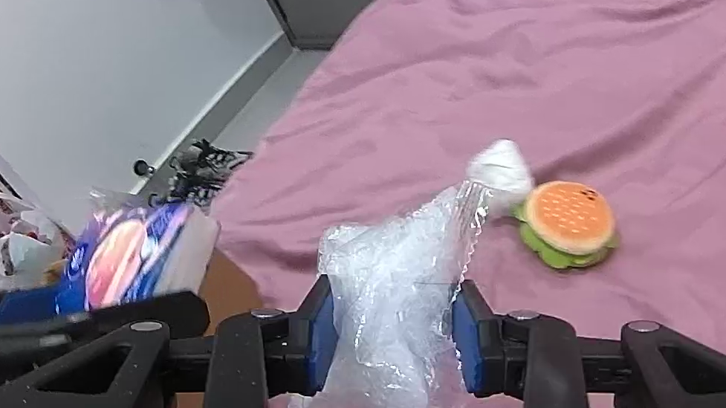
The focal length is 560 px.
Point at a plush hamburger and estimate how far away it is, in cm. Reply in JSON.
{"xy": [569, 228], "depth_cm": 31.4}
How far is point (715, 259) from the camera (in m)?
0.280
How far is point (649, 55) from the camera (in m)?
0.417
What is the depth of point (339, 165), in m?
0.480
